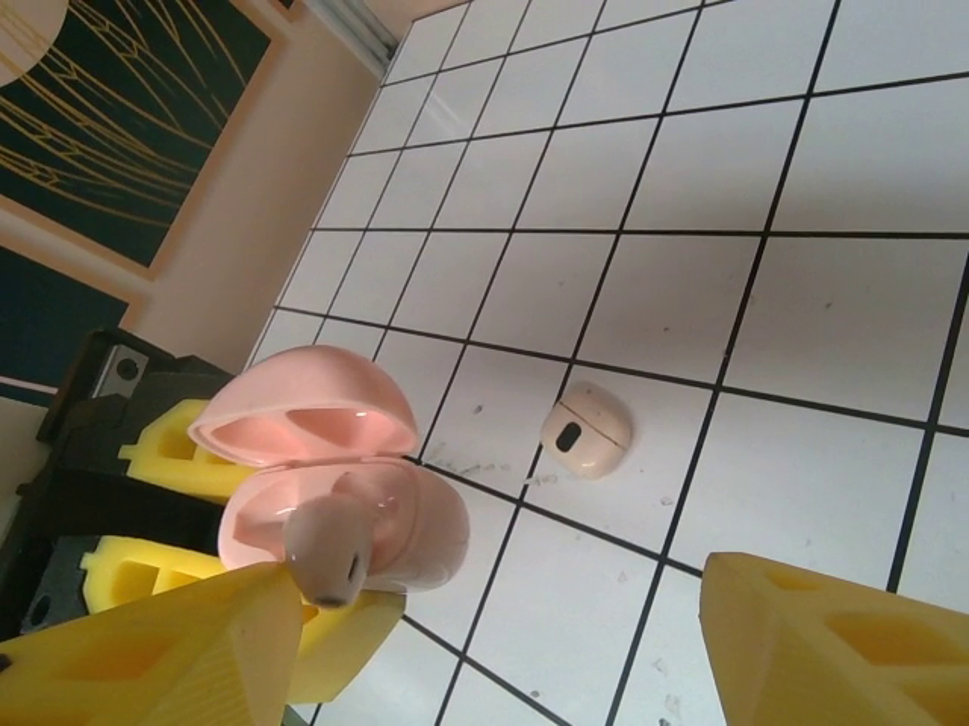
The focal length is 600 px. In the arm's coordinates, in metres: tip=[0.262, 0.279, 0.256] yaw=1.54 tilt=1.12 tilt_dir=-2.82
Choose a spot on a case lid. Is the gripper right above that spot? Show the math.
Case lid: at (318, 401)
Spot straight below the gripper: (810, 675)
Error right in the picture ≈ -0.016 m
Error up in the picture ≈ 0.027 m
Picture right, in the arm's axes = (cos(yaw), sin(yaw)) = (cos(1.54), sin(1.54)) = (0.031, 1.000)
Picture up, in the arm's axes = (-sin(yaw), cos(yaw)) = (-1.000, 0.031)
Move = error right × picture right + error up × picture up = -0.016 × (0.031, 1.000) + 0.027 × (-1.000, 0.031) = (-0.027, -0.015) m
Goal = tip + move = (0.262, 0.279) + (-0.027, -0.015) = (0.235, 0.264) m
Length of the move = √((-0.027)² + (-0.015)²) = 0.031 m
Lined up (within 0.02 m)? 0.031 ≥ 0.02, so no
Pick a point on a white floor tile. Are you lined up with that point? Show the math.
White floor tile: at (556, 626)
Spot straight below the gripper: (810, 675)
Error right in the picture ≈ -0.126 m
Error up in the picture ≈ 0.031 m
Picture right, in the arm's axes = (cos(yaw), sin(yaw)) = (cos(1.54), sin(1.54)) = (0.031, 1.000)
Picture up, in the arm's axes = (-sin(yaw), cos(yaw)) = (-1.000, 0.031)
Move = error right × picture right + error up × picture up = -0.126 × (0.031, 1.000) + 0.031 × (-1.000, 0.031) = (-0.035, -0.125) m
Goal = tip + move = (0.262, 0.279) + (-0.035, -0.125) = (0.227, 0.154) m
Length of the move = √((-0.035)² + (-0.125)²) = 0.130 m
Lined up (within 0.02 m)? 0.130 ≥ 0.02, so no
